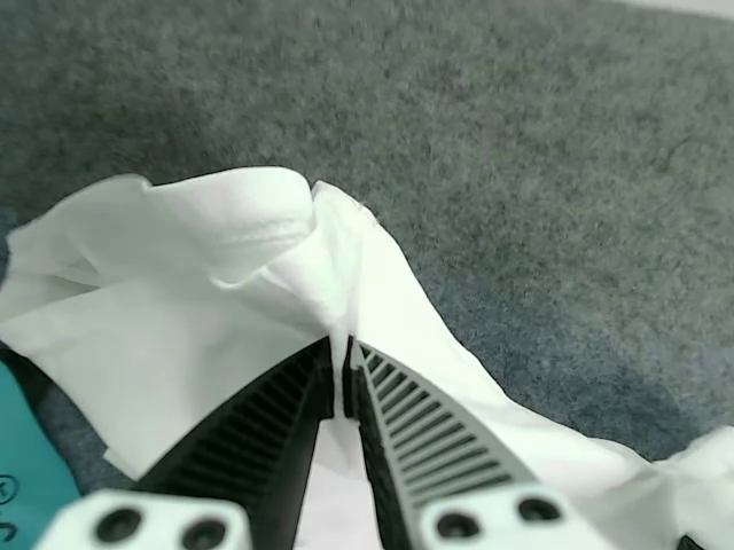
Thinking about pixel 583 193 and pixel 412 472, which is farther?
pixel 583 193

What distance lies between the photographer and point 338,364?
13.5cm

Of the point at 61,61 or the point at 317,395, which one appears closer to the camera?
the point at 317,395

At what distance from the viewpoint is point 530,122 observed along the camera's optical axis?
255mm

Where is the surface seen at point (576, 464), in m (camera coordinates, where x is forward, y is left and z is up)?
(0.198, -0.082, -0.073)

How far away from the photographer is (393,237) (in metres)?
0.243

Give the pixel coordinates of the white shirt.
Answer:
(229,299)

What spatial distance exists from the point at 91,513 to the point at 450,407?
63mm

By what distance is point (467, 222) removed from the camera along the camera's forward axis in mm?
247

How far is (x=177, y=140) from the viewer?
243 millimetres

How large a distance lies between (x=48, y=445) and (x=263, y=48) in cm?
20.1

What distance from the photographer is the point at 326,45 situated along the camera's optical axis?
0.252 meters

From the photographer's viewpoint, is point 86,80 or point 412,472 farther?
point 86,80

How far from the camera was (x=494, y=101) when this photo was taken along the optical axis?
0.837ft

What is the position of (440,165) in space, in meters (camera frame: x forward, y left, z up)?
(0.250, -0.040, 0.050)

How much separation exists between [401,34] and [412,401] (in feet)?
0.677

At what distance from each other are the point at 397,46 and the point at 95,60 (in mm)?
141

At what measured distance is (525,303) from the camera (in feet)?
0.791
